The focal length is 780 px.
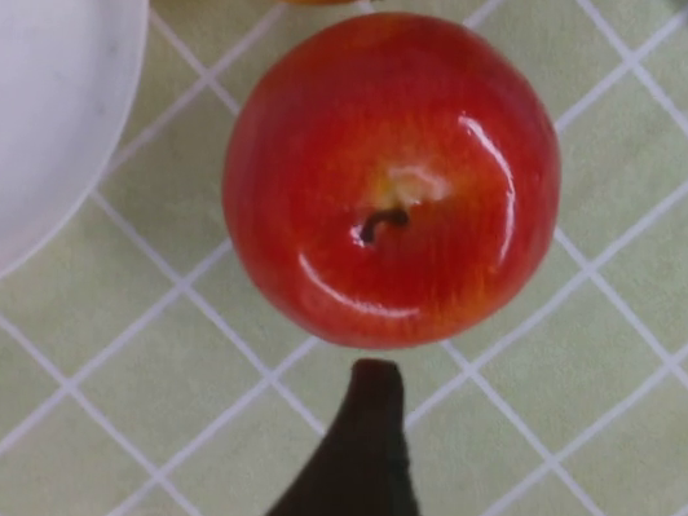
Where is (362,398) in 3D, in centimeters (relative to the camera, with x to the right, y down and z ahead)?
(0.2, 1.8, 9.8)

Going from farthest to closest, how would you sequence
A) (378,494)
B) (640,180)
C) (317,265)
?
(640,180), (317,265), (378,494)

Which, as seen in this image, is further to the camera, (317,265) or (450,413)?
(450,413)

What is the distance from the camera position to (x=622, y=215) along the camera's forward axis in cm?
23.8

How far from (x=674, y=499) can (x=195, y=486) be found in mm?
156

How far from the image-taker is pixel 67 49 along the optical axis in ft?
0.75

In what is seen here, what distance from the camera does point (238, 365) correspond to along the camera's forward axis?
24.9 cm

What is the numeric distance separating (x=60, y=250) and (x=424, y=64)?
0.13 meters

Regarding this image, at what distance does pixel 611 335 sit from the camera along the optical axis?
0.25m

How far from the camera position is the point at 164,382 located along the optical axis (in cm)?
25.0

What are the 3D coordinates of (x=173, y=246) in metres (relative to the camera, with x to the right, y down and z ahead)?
(-0.053, -0.004, 0.242)

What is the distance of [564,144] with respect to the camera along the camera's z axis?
0.770 feet

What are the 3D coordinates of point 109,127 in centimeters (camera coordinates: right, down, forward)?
(-6.7, -3.8, 22.5)

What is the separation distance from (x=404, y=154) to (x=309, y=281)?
3.6 cm

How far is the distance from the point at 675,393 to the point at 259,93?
0.532 ft

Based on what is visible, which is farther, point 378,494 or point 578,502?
point 578,502

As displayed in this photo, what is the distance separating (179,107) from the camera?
234mm

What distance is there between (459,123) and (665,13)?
97 mm

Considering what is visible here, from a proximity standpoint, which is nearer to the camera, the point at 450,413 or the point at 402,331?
the point at 402,331

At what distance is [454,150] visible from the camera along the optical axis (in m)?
0.17

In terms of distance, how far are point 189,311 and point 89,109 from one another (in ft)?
0.22

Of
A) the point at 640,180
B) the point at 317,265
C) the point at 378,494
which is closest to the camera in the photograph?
the point at 378,494

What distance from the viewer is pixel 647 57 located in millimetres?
230
